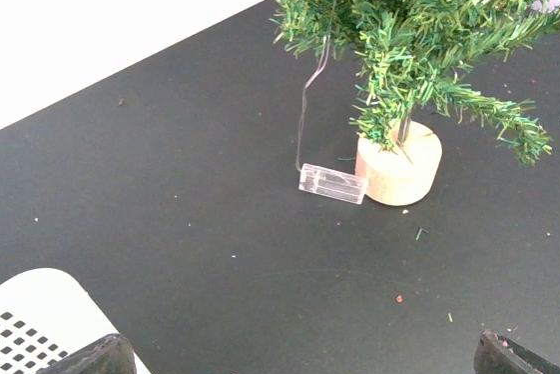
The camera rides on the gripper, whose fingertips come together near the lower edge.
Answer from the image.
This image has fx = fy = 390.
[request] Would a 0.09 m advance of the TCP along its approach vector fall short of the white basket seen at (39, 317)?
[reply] Yes
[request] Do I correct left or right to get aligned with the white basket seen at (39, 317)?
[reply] Left
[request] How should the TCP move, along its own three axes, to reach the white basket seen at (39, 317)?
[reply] 0.220 m left, then 0.136 m down, then 0.175 m forward
